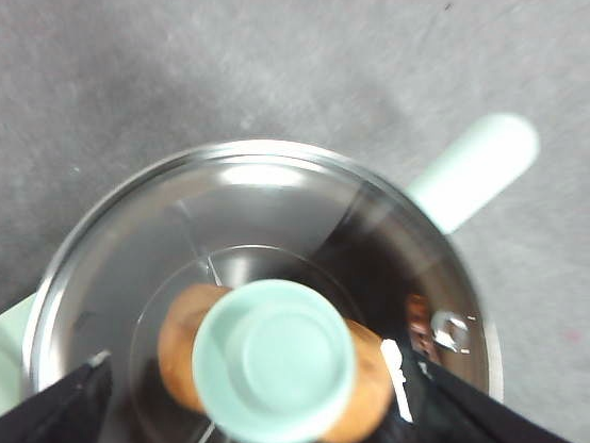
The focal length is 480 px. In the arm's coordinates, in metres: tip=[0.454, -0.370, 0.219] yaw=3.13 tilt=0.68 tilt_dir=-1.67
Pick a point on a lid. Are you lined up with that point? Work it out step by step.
Lid: at (229, 214)
Spot straight below the gripper: (259, 370)
Error right in the picture ≈ -0.008 m
Error up in the picture ≈ 0.068 m
Picture right, in the arm's axes = (cos(yaw), sin(yaw)) = (cos(3.13), sin(3.13)) = (-1.000, 0.012)
Picture up, in the arm's axes = (-sin(yaw), cos(yaw)) = (-0.012, -1.000)
Move = error right × picture right + error up × picture up = -0.008 × (-1.000, 0.012) + 0.068 × (-0.012, -1.000) = (0.007, -0.068) m
Target = tip + move = (0.454, -0.370) + (0.007, -0.068) = (0.461, -0.438) m
Distance to move = √(0.007² + (-0.068)²) = 0.068 m
Lined up (within 0.02 m)? 0.068 ≥ 0.02, so no
